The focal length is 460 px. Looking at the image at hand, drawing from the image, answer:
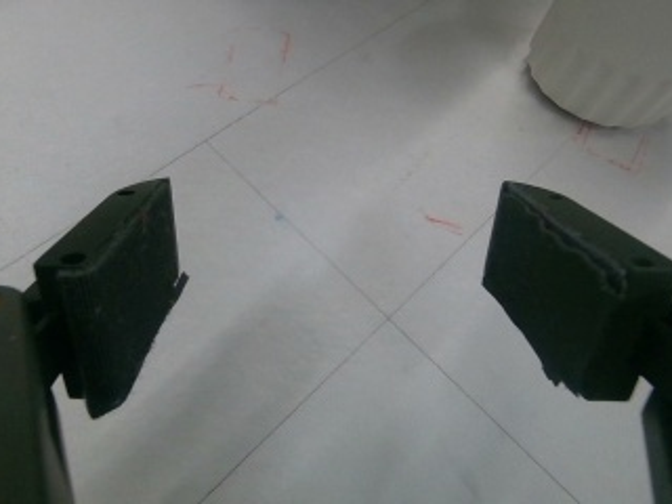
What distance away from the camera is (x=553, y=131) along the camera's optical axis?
0.191 m

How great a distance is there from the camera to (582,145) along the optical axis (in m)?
0.189

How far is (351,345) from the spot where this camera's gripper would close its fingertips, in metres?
0.046

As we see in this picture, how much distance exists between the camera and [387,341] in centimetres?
14.1

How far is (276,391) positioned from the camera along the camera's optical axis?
129mm

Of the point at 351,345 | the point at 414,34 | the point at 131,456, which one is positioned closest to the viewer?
the point at 131,456

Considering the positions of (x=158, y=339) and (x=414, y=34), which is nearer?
(x=158, y=339)

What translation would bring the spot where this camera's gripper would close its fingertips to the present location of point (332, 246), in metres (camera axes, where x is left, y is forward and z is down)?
(-0.002, 0.046, 0.003)

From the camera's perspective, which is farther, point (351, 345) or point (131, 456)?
point (351, 345)

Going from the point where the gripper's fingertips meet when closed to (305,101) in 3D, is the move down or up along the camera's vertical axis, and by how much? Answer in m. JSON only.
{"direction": "up", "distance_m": 0.056}

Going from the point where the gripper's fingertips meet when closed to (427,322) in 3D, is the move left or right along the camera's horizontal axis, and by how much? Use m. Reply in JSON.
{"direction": "right", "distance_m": 0.032}

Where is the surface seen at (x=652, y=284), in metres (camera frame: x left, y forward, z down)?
(-0.042, 0.064, 0.004)

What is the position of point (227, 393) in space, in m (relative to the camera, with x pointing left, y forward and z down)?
(0.031, 0.127, 0.040)

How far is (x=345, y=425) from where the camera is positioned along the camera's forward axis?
128 millimetres

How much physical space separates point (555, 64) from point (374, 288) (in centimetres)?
11.6

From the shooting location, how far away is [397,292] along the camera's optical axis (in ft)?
0.489

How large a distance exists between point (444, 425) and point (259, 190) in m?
0.096

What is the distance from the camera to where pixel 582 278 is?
6.9 centimetres

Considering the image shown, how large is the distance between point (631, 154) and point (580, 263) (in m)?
0.151

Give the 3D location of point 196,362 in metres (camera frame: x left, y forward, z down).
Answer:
(0.041, 0.130, 0.032)

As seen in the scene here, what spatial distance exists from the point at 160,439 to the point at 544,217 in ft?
0.351

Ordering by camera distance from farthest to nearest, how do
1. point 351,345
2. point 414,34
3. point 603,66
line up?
point 414,34
point 603,66
point 351,345

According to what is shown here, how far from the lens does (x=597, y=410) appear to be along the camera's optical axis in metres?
0.140

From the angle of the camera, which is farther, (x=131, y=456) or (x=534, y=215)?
(x=131, y=456)

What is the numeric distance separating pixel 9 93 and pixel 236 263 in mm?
115

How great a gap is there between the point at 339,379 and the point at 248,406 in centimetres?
2.7

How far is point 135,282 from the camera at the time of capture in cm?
8.4
